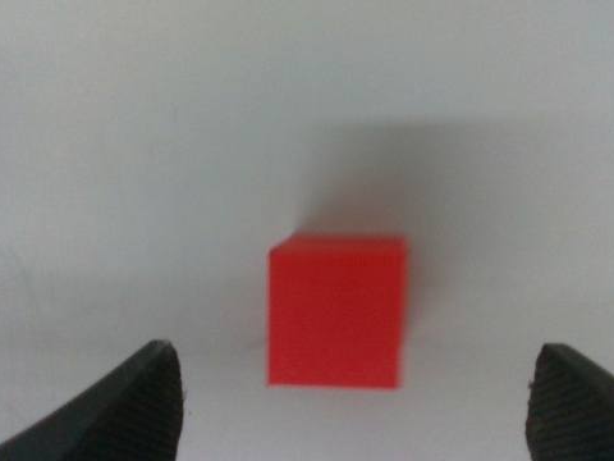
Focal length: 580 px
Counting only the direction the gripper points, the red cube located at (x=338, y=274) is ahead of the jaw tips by 7 centimetres.
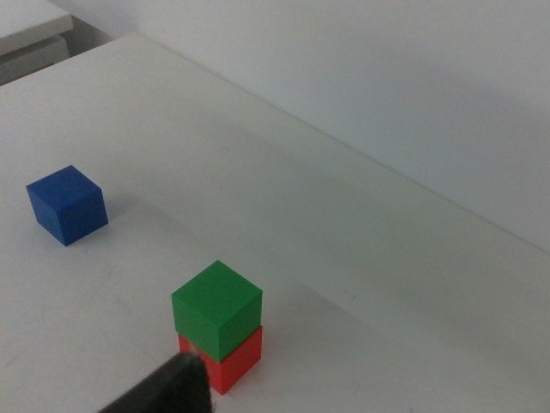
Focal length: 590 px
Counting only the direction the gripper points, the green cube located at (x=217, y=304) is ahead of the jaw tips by 31 centimetres.
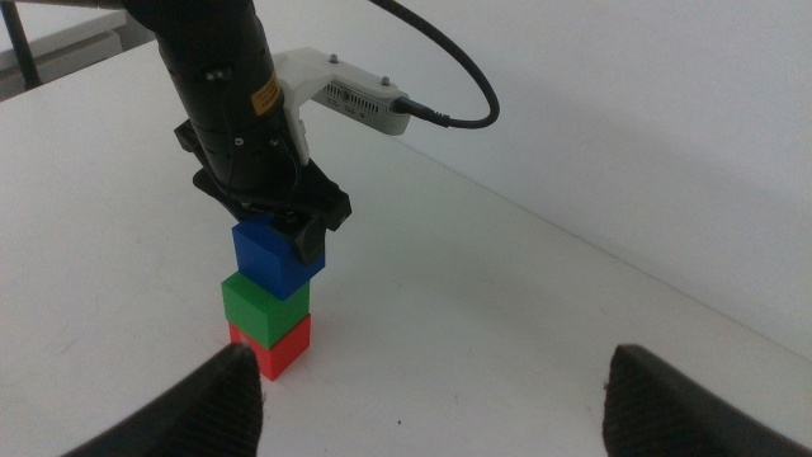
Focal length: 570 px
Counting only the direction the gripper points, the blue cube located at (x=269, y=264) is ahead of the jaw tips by 29 centimetres.
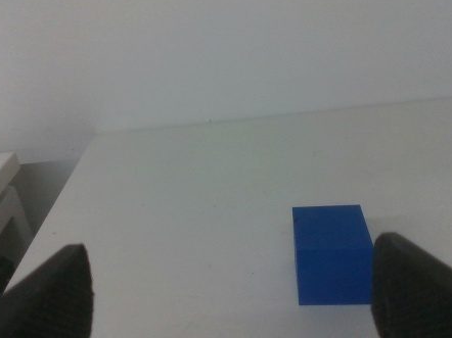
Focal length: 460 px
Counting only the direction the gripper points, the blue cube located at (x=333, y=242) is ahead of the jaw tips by 16 centimetres.
